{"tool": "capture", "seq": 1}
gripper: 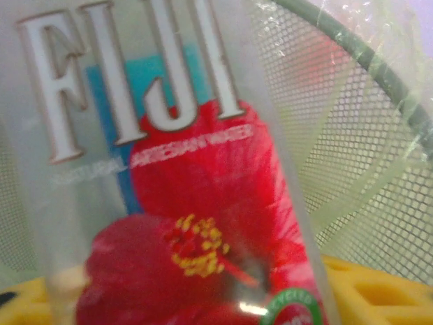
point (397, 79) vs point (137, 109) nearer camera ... point (137, 109)
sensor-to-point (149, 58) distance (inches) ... 2.5
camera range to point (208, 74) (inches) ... 2.6
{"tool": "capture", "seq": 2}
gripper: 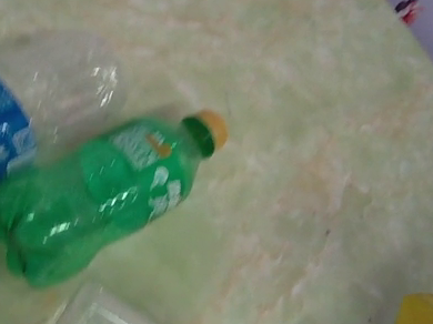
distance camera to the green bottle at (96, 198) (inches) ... 8.6
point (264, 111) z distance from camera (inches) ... 15.5
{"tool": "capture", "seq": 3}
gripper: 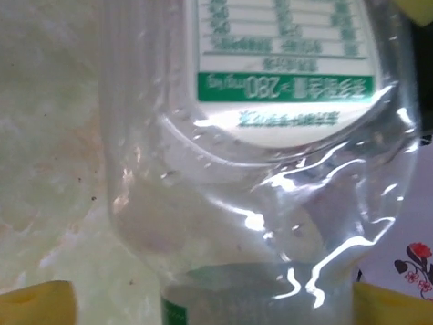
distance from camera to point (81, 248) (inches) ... 9.9
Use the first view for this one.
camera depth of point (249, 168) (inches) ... 2.5
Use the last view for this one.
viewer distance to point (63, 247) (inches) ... 9.5
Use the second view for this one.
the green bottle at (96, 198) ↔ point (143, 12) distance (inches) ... 8.5
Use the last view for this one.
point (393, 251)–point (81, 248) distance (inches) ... 20.3
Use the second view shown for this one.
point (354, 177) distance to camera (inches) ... 16.3
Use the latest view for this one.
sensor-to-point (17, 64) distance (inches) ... 10.9
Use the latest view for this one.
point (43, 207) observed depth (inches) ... 9.6
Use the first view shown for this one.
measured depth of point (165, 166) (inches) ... 2.4
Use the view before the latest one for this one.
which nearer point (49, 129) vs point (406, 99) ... point (49, 129)
